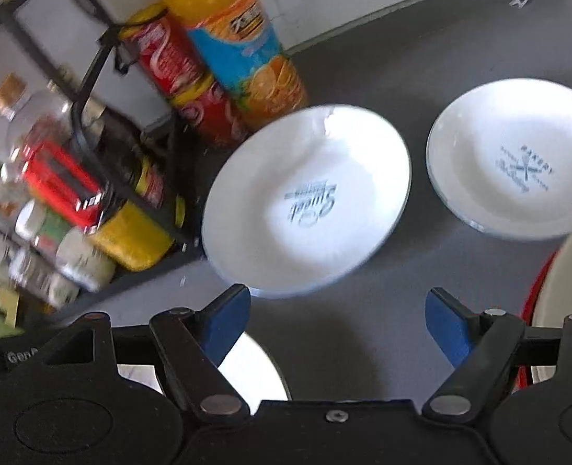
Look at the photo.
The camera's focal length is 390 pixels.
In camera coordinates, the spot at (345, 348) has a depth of 29 cm.
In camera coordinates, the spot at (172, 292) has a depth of 40 cm.
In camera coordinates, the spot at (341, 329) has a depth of 30 cm.
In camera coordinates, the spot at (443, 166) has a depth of 30 cm.
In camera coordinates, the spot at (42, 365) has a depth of 7 cm.
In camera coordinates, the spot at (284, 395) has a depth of 25 cm.
